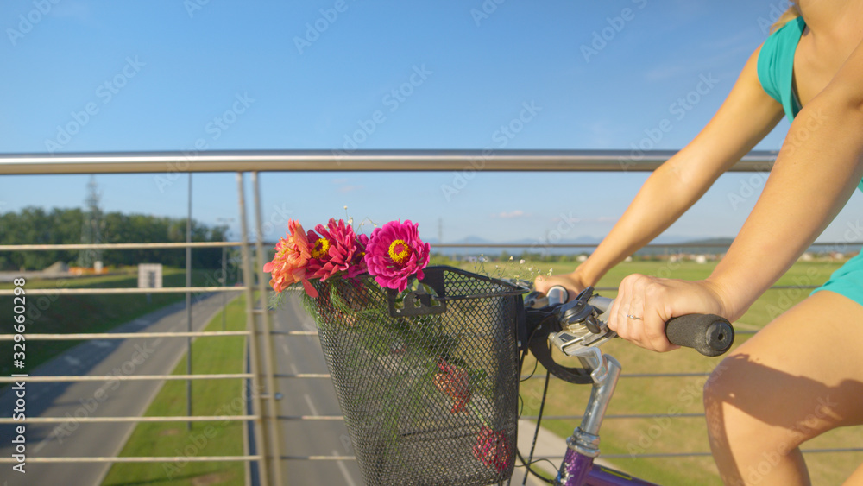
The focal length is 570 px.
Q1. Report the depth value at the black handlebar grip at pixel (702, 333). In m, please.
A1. It's about 0.492 m away.

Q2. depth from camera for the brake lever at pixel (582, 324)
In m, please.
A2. Looks like 0.644 m.

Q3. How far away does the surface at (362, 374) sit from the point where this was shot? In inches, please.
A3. 26.9 in or so.

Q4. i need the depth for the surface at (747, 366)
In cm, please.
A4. It's about 65.3 cm away.

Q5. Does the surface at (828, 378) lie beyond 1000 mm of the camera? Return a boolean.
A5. False

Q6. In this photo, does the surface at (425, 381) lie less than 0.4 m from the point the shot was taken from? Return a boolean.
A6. False

